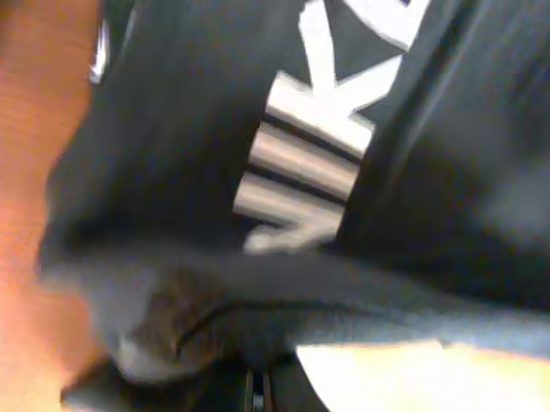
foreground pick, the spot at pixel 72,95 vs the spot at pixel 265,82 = The spot at pixel 72,95
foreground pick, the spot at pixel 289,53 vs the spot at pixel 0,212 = The spot at pixel 0,212
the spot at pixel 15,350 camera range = 18.7 centimeters
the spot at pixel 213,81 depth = 19.9 centimeters
